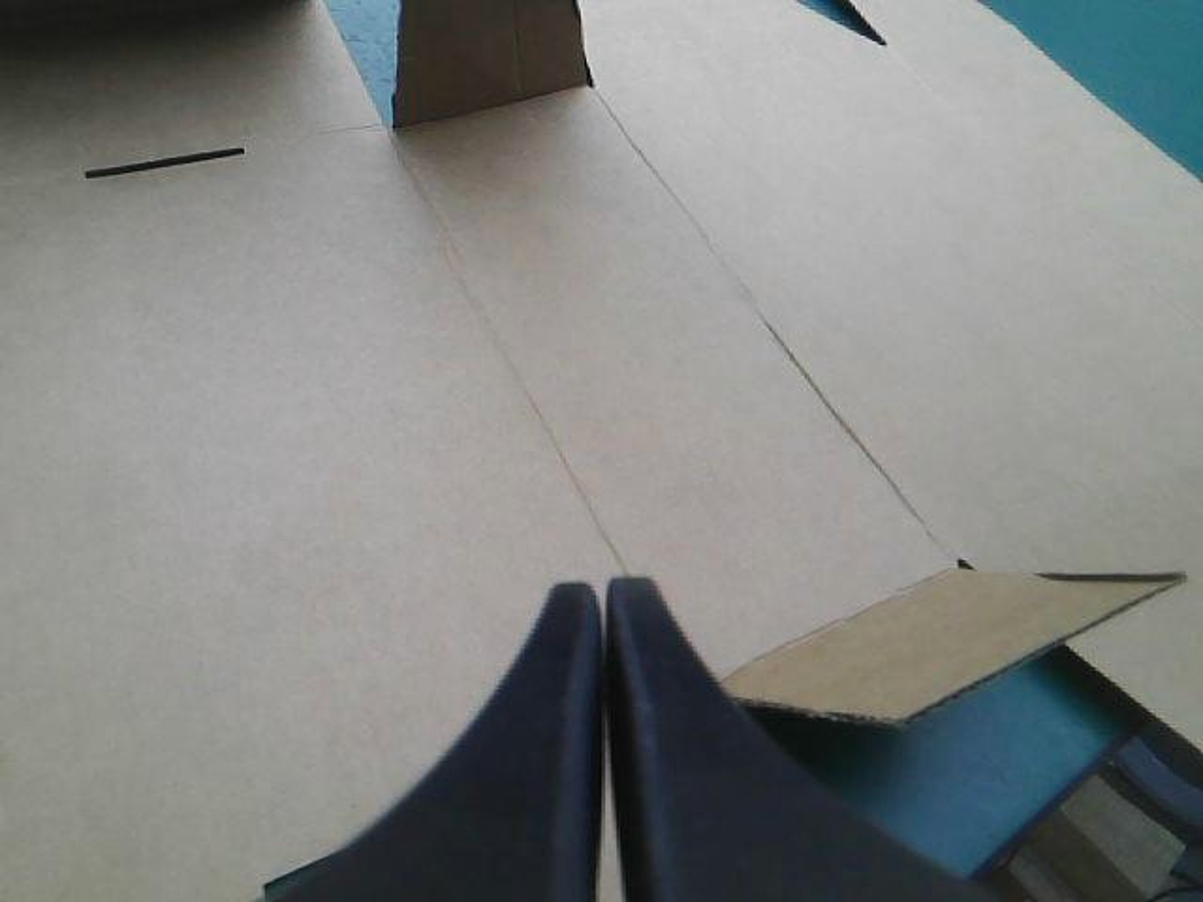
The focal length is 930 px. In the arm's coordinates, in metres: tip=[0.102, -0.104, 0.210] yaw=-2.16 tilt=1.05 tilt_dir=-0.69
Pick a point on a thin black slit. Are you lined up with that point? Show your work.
Thin black slit: at (166, 162)
Spot straight below the gripper: (517, 894)
Error right in the image ≈ -0.147 m
Error up in the image ≈ 0.259 m
Image right, in the arm's axes = (cos(yaw), sin(yaw)) = (cos(-2.16), sin(-2.16)) = (-0.556, -0.831)
Image up, in the arm's axes = (-sin(yaw), cos(yaw)) = (0.831, -0.556)
Move = error right · image right + error up · image up = -0.147 · (-0.556, -0.831) + 0.259 · (0.831, -0.556) = (0.297, -0.022) m
Target = tip + move = (0.102, -0.104) + (0.297, -0.022) = (0.399, -0.126) m
Length of the move = √(0.297² + (-0.022)²) = 0.298 m
Lined up (within 0.02 m)? 0.298 ≥ 0.02, so no
